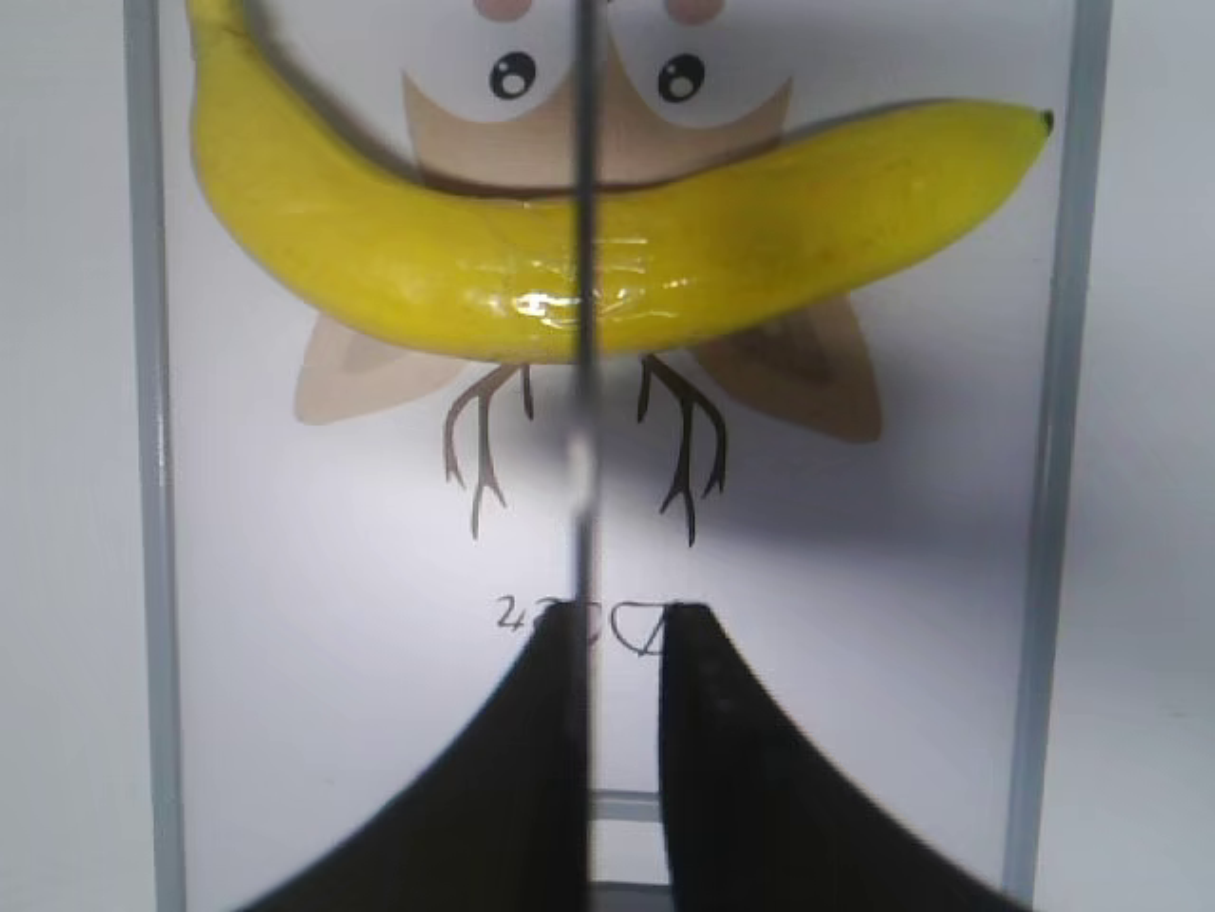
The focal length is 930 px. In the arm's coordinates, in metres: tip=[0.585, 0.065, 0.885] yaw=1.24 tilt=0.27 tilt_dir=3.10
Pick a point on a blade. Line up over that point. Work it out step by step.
Blade: at (585, 382)
Spot straight below the gripper: (657, 513)
Error right in the picture ~ -0.018 m
Error up in the picture ~ 0.032 m
Picture right, in the arm's axes = (cos(yaw), sin(yaw)) = (cos(1.24), sin(1.24)) = (0.325, 0.946)
Picture up, in the arm's axes = (-sin(yaw), cos(yaw)) = (-0.946, 0.325)
Move = error right * picture right + error up * picture up = -0.018 * (0.325, 0.946) + 0.032 * (-0.946, 0.325) = (-0.036, -0.007) m
Goal = tip + move = (0.585, 0.065) + (-0.036, -0.007) = (0.549, 0.058) m
Length of the move = sqrt((-0.036)**2 + (-0.007)**2) = 0.037 m
Already lined up (within 0.02 m)? 0.037 >= 0.02, so no
